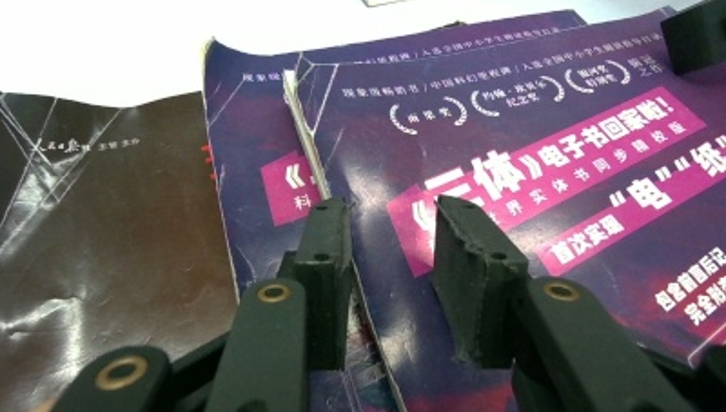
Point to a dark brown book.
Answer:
(93, 238)

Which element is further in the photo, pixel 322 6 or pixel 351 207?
pixel 322 6

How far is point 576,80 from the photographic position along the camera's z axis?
0.534 ft

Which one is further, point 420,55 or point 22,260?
point 420,55

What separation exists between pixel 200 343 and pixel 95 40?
0.169 metres

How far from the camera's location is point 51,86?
174mm

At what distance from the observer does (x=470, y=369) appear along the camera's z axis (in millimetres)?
86

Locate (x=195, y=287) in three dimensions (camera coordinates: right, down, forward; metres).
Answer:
(-0.052, 0.025, 0.122)

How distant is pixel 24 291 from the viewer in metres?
0.112

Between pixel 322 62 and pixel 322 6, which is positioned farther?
pixel 322 6

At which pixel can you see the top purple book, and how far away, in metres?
(559, 166), 0.126 metres

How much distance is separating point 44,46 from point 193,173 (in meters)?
0.121

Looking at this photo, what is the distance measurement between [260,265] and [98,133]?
3.72 inches

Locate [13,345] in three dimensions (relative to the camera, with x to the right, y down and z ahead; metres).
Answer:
(-0.094, 0.037, 0.105)

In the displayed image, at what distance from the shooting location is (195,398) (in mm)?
61

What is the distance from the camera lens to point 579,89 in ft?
0.523

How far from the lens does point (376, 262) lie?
100 millimetres

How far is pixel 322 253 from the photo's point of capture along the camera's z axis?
74 mm

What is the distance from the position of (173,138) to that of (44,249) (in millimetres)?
56
